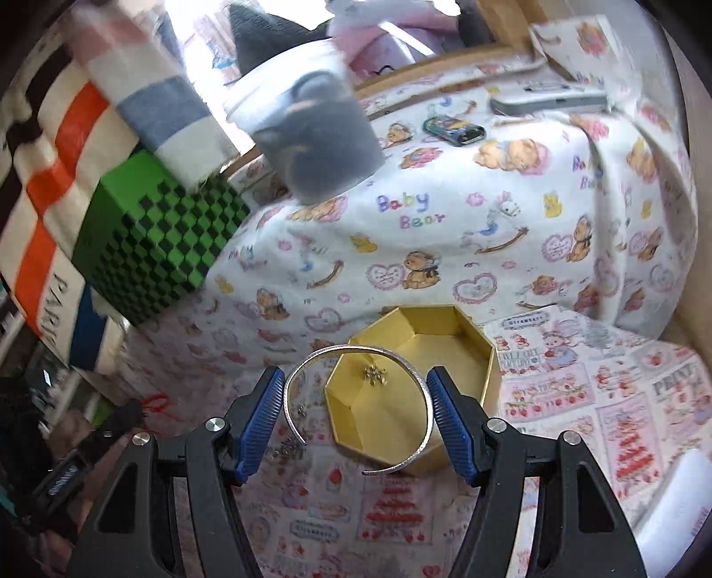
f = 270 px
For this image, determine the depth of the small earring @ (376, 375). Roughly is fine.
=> 23 cm, roughly.
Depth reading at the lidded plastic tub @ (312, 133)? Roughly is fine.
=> Roughly 15 cm.
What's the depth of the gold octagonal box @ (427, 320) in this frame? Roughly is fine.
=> Roughly 22 cm.
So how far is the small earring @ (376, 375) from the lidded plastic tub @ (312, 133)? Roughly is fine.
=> Around 19 cm, point to point.
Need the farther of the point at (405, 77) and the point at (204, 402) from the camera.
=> Probably the point at (204, 402).
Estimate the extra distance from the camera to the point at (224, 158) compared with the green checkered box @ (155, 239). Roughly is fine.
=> 3 cm.
